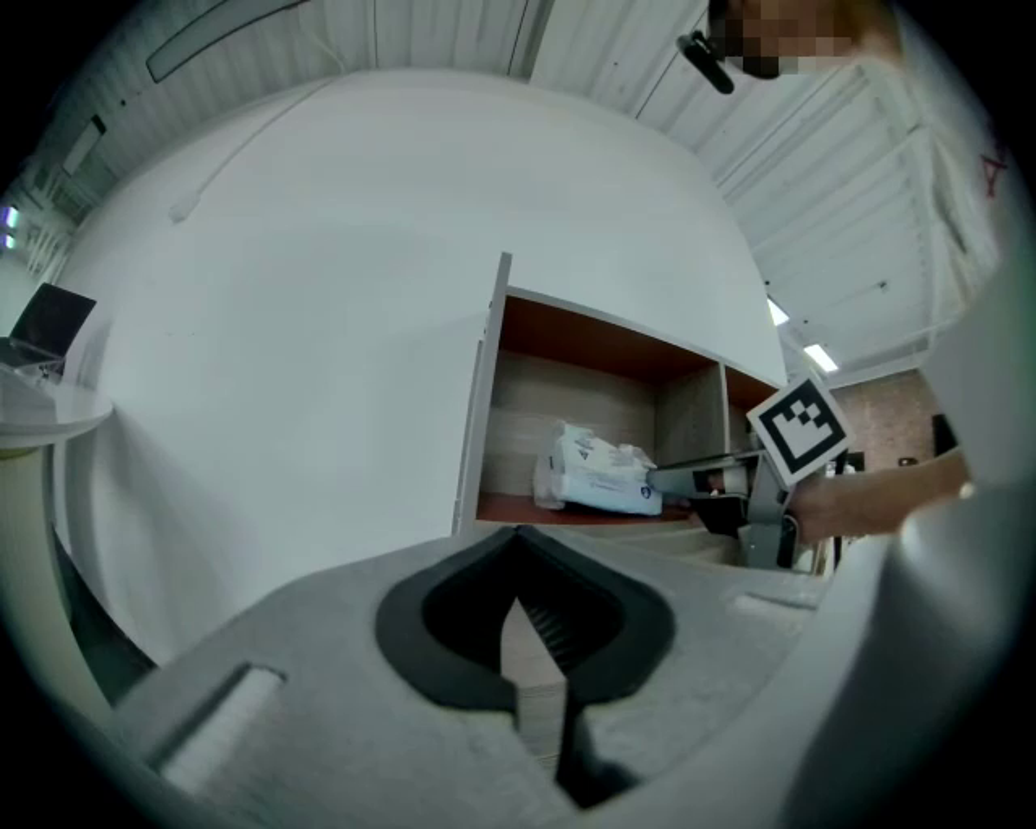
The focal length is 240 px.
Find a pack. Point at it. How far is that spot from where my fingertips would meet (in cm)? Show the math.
Where the fingertips would meet: pixel (535, 524), depth ~ 11.0 cm
Pack: pixel (596, 470), depth ~ 23.0 cm
Forward = object depth - fingertip depth = 23.0 - 11.0 = 12.0 cm
Right of the fingertips ~ 6.9 cm
Down from the fingertips ~ 0.4 cm
Distance = sqrt(forward**2 + right**2 + down**2) = sqrt(12.0**2 + 6.9**2 + 0.4**2) = 13.8 cm
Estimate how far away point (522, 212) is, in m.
0.410
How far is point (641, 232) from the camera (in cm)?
48.8
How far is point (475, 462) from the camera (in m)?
0.187
